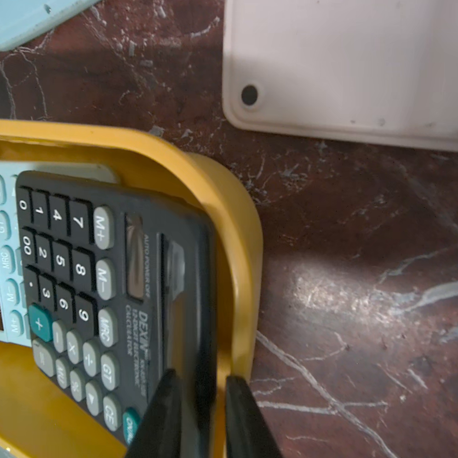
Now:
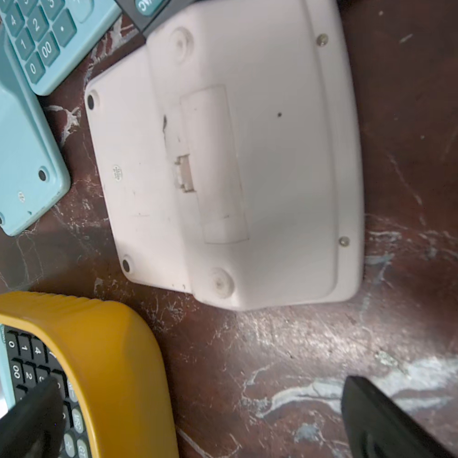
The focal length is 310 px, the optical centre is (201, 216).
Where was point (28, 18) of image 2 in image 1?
out of view
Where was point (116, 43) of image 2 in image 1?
out of view
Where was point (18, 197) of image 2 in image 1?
out of view
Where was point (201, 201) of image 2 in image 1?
out of view
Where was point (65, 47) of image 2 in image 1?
out of view
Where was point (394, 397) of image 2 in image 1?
out of view
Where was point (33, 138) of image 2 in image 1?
out of view
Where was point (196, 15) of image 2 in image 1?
out of view
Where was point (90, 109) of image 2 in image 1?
out of view
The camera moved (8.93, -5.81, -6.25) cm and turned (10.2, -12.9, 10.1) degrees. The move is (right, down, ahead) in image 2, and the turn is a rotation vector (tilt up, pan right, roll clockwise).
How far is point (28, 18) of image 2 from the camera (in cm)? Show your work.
In image 1: out of view, so can't triangulate
Depth by eye ~ 21.3 cm
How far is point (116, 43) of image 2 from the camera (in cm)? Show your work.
In image 1: out of view, so can't triangulate
Depth by eye ~ 19.6 cm
